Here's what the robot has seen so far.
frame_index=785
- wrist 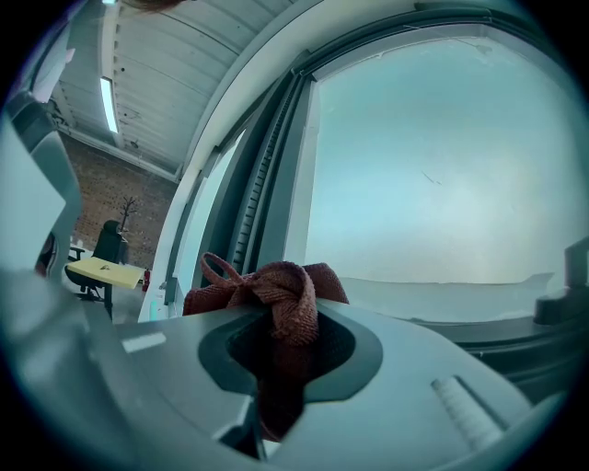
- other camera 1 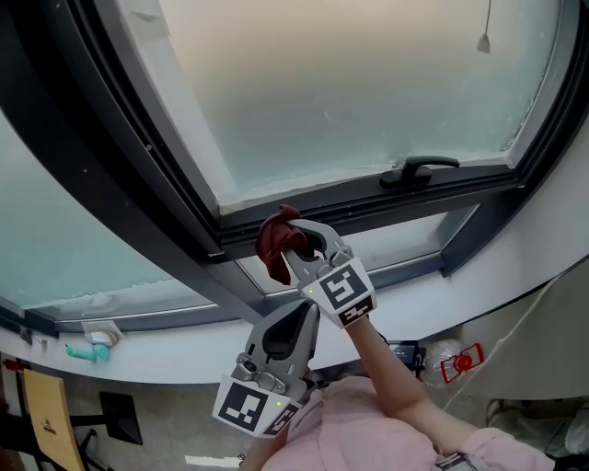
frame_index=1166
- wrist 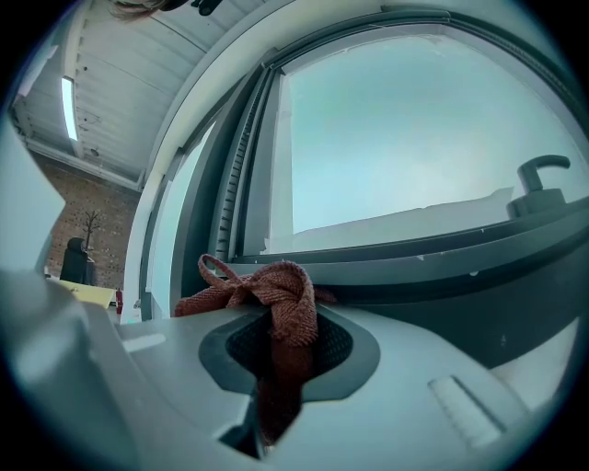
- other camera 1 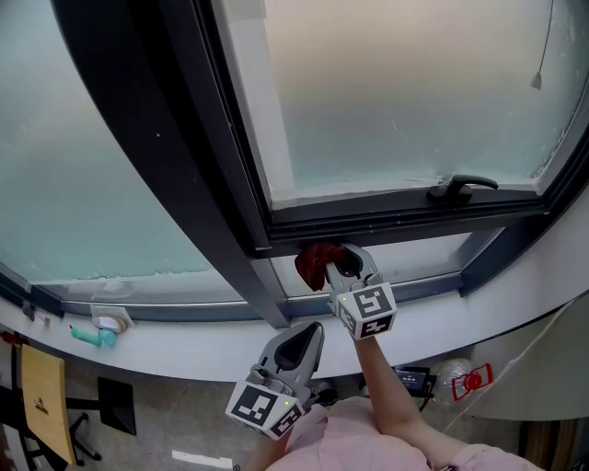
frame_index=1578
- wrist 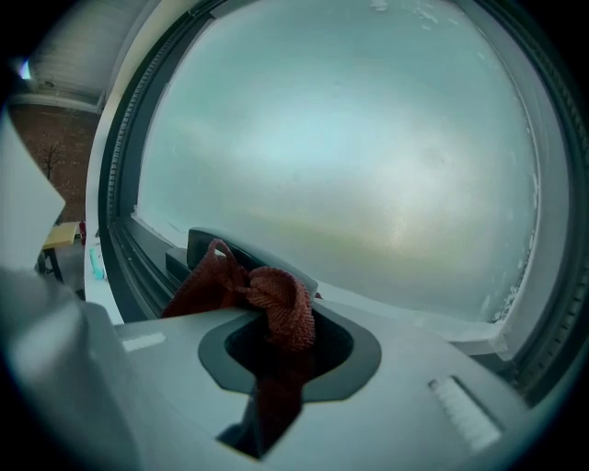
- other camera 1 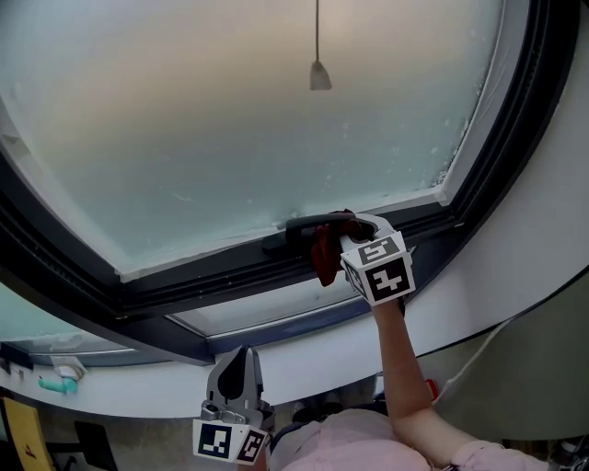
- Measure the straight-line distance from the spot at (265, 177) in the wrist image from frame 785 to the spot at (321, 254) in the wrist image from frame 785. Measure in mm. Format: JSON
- {"result_mm": 165}
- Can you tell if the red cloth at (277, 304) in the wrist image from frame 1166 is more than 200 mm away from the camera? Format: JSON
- {"result": false}
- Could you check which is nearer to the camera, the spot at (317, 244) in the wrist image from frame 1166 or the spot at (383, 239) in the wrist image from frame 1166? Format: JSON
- {"result": "spot at (383, 239) in the wrist image from frame 1166"}
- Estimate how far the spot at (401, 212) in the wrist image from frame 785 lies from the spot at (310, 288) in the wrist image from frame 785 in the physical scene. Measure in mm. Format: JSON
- {"result_mm": 140}
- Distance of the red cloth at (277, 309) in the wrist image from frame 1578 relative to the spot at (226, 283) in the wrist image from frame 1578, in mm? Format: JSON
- {"result_mm": 44}
